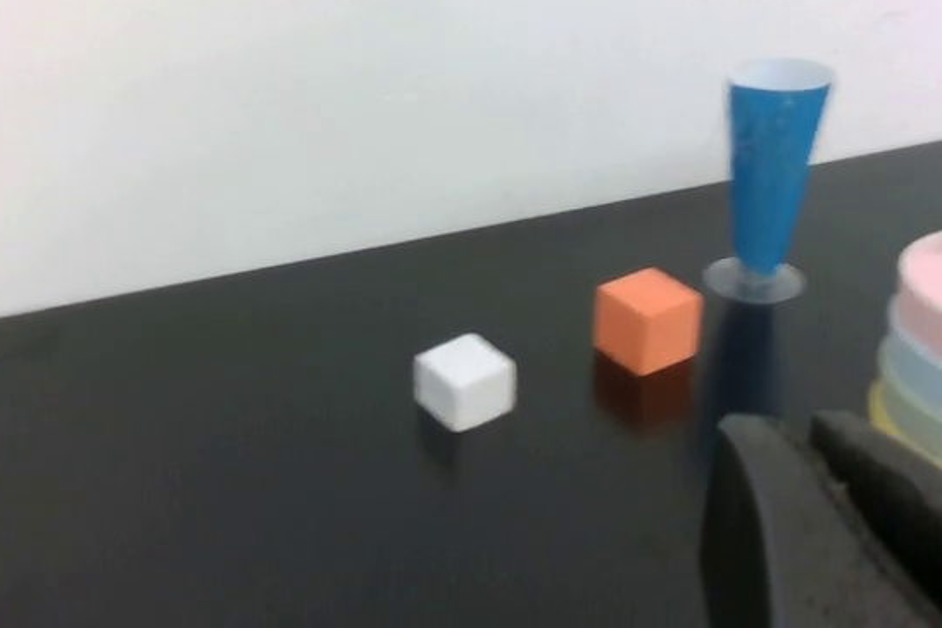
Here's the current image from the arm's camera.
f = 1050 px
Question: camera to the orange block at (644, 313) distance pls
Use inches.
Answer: 20.6 inches.

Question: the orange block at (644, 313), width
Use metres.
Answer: 0.053 metres.

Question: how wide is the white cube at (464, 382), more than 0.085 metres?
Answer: No.

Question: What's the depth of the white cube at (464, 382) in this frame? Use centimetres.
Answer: 49.6 centimetres.

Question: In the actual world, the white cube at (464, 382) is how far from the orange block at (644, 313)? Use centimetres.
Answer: 10.0 centimetres.

